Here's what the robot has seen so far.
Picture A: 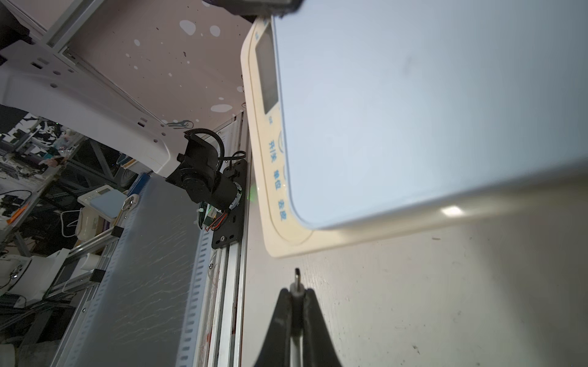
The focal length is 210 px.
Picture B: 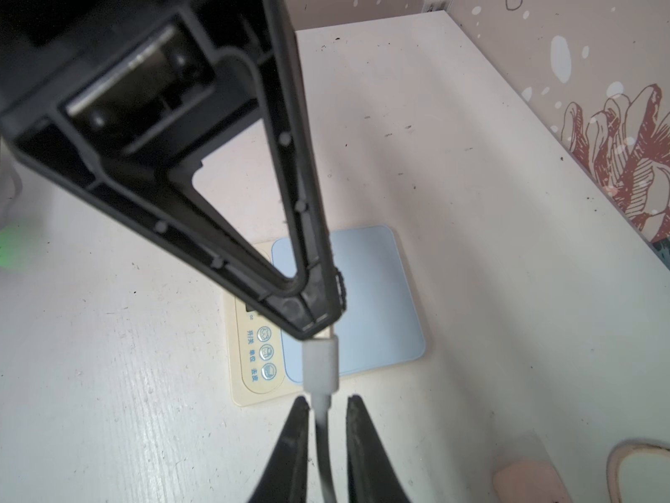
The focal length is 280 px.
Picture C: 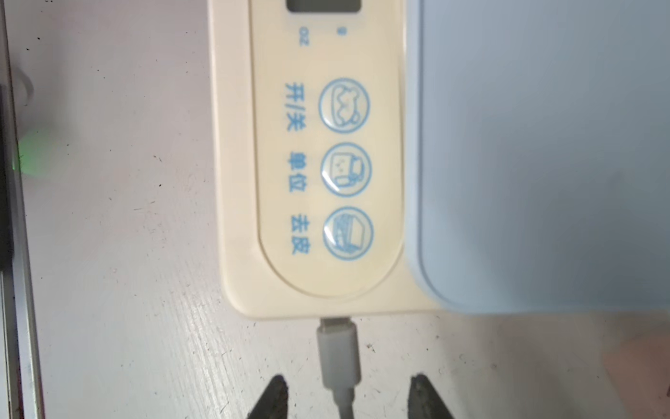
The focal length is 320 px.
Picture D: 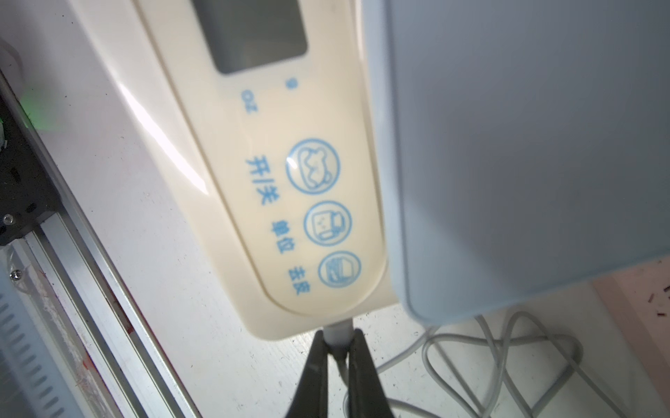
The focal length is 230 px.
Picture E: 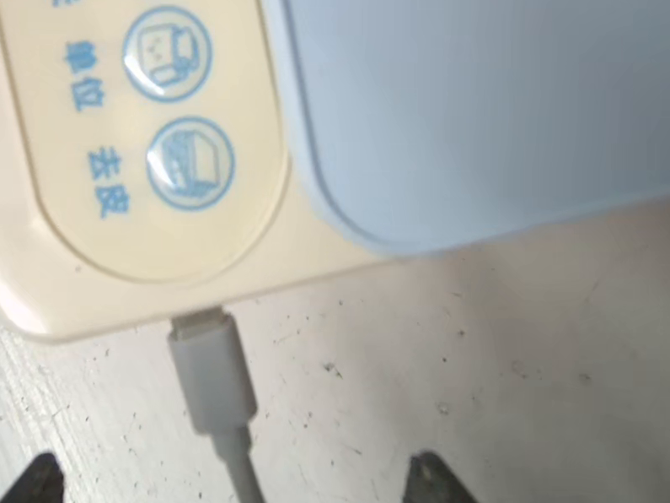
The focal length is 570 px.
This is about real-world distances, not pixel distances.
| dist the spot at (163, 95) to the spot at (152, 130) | 0.5 centimeters |
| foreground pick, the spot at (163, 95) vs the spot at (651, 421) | the spot at (163, 95) |
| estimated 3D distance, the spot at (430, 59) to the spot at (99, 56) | 4.8 centimeters |
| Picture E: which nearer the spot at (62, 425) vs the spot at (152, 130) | the spot at (152, 130) |
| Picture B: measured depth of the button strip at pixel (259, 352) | 25.8 centimeters |
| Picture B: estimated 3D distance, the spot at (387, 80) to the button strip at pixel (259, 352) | 41.0 centimeters |
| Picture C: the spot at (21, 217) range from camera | 28.8 centimeters |
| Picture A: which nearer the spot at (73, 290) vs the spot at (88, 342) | the spot at (88, 342) |
